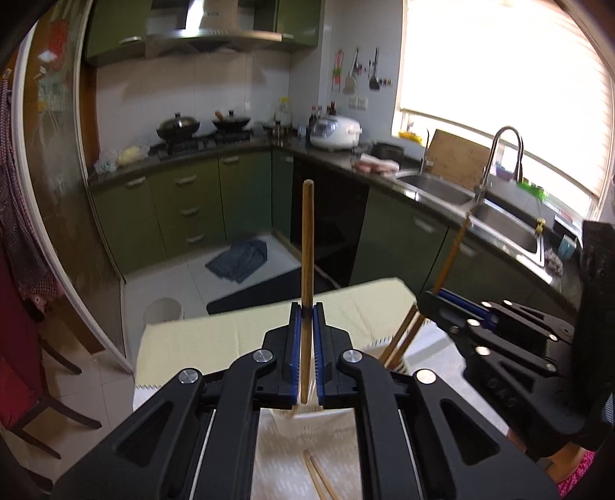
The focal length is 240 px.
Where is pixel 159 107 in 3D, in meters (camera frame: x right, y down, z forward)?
(-1.123, -1.117, 1.310)

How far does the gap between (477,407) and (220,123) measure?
1.93 metres

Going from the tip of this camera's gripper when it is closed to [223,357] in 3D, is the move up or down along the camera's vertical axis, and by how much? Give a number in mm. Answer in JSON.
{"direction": "down", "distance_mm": 149}

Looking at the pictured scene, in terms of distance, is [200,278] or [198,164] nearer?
[198,164]

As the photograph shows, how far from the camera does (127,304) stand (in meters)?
1.24

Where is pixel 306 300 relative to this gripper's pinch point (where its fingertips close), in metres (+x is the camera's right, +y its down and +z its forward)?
(0.001, -0.010, -0.013)

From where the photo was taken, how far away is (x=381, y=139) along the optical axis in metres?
1.45

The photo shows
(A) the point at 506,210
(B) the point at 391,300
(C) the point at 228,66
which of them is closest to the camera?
(B) the point at 391,300

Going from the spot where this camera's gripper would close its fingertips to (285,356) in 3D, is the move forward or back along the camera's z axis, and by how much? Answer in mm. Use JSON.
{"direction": "back", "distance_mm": 50}

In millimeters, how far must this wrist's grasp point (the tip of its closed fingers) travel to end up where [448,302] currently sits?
95

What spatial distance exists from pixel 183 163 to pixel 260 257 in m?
0.89

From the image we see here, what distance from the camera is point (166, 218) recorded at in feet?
4.48

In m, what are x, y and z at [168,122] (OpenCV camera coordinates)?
(-0.910, -0.867, 1.210)

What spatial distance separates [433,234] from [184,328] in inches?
33.84

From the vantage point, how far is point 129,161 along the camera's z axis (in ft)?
3.81

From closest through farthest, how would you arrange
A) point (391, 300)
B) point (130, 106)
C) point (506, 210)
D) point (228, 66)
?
point (391, 300), point (506, 210), point (130, 106), point (228, 66)

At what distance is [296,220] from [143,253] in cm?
112.7

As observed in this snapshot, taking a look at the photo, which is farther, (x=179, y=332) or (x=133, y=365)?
(x=133, y=365)

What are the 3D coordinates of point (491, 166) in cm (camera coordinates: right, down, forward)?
(89.7, -41.6, 82.2)

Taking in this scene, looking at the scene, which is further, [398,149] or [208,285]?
[208,285]

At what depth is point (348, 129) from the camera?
1.31m

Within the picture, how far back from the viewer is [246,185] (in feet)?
5.29

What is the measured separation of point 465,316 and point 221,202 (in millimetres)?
1646

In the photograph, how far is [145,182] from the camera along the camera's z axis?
1.15 m

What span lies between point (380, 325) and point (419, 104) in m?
1.40

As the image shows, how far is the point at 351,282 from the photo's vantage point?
133.2 cm

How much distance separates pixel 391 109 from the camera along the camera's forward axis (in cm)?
128.5
